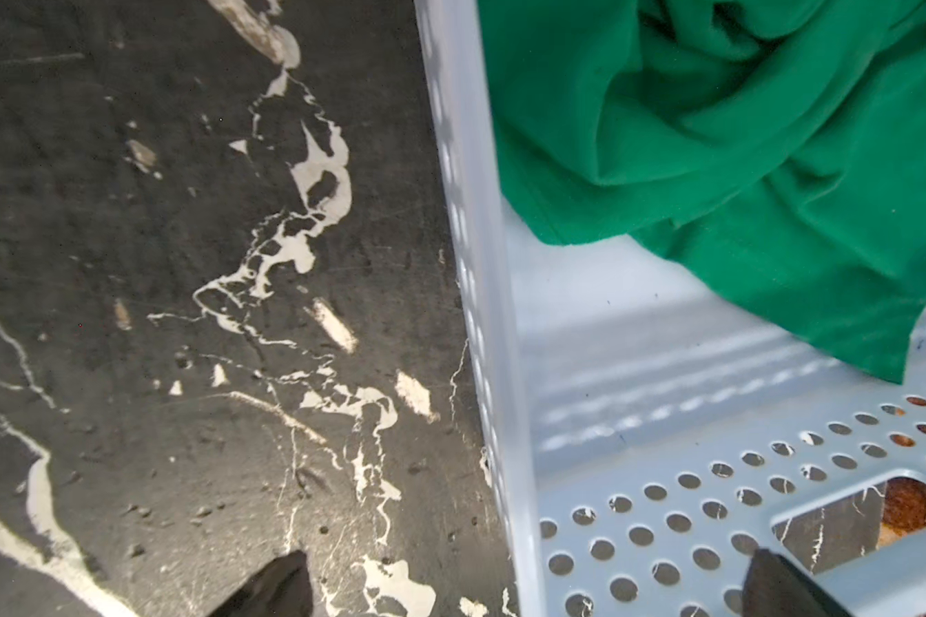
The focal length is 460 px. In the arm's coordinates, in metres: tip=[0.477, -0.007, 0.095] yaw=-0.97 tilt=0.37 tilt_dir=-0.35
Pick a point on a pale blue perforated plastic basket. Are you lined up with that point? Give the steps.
Pale blue perforated plastic basket: pixel (639, 385)
Where the gripper would land: (465, 406)
Error right in the image ≈ 0.070 m
Error up in the image ≈ 0.000 m
Image right, in the arm's axes = (cos(yaw), sin(yaw)) = (cos(-0.97), sin(-0.97)) = (0.565, -0.825)
Image up, in the arm's axes = (-sin(yaw), cos(yaw)) = (0.825, 0.565)
Move = error right × image right + error up × image up = 0.070 × (0.565, -0.825) + 0.000 × (0.825, 0.565) = (0.040, -0.058) m
Goal = tip + move = (0.477, -0.007) + (0.040, -0.058) = (0.517, -0.065) m
Length of the move = √(0.040² + (-0.058)²) = 0.070 m
Lined up (within 0.02 m)? 0.070 ≥ 0.02, so no
